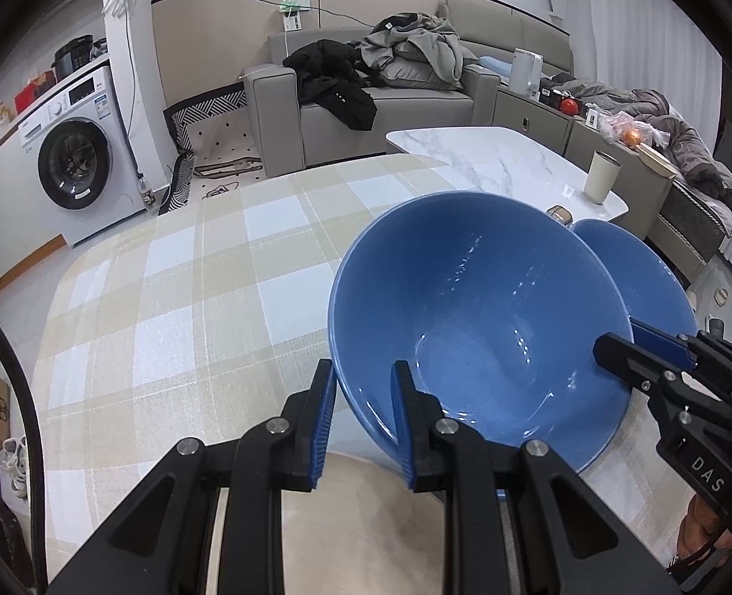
[request] Given the beige-and-white checked cloth at (188, 297) and pixel (203, 485), return the one closer to the camera.
[reply] pixel (203, 485)
[request] does pixel (496, 352) sit further than 40 centimetres away from the lens
[reply] no
[request] Locate a glossy blue ceramic bowl and estimate the distance from the camera (centimetres).
[reply] (484, 322), 21.6 centimetres
